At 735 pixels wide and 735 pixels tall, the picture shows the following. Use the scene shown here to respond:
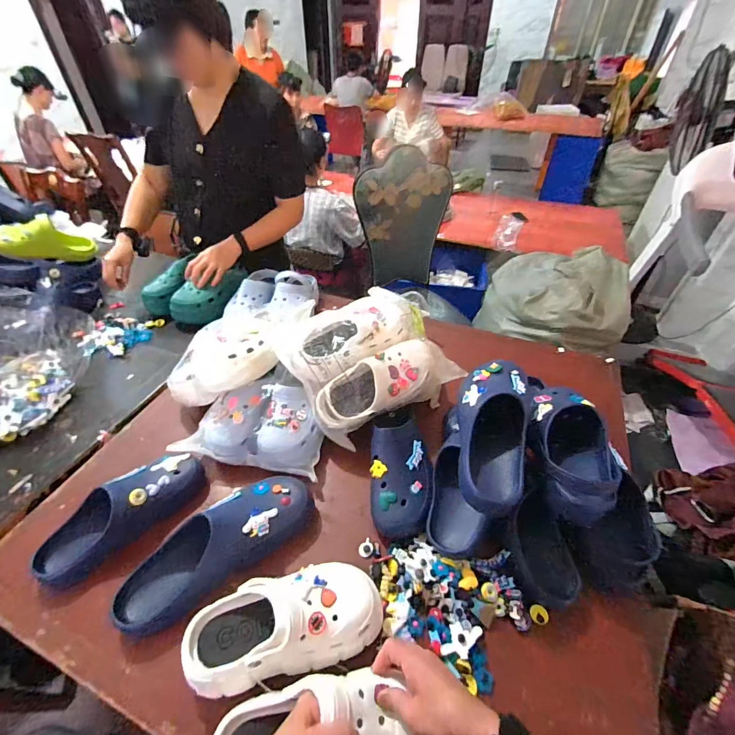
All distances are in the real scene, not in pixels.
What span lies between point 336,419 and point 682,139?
2.046m

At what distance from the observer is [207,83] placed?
0.928m

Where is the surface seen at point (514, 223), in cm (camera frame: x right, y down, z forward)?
(81.8, -79.9, 204.4)

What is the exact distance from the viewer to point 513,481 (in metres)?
0.510

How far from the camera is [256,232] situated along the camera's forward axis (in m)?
1.102

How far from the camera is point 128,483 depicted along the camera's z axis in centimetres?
61.3

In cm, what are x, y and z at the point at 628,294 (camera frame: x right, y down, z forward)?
(104.8, -29.3, 147.8)

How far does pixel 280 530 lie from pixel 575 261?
1617mm

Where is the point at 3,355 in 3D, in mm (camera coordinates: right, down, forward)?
(-672, -22, 679)

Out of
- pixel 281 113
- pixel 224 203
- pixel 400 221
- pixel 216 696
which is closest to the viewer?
pixel 216 696

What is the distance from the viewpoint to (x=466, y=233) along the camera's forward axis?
2.518 metres

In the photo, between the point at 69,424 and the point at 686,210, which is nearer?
the point at 69,424

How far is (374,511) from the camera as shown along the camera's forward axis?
2.008 ft

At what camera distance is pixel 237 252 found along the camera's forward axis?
3.506 feet

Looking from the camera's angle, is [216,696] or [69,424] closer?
[216,696]

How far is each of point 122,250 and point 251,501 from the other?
35.80 inches

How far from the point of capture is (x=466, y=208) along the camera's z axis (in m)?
2.529

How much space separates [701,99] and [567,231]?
68.2cm

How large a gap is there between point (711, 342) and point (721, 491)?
118.0cm

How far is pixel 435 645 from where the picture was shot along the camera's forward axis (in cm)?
50.0

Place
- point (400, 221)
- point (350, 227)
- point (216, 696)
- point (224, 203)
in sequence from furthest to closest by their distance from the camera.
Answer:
point (350, 227) > point (400, 221) > point (224, 203) > point (216, 696)

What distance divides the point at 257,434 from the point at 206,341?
0.230 meters

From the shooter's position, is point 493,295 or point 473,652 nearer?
point 473,652
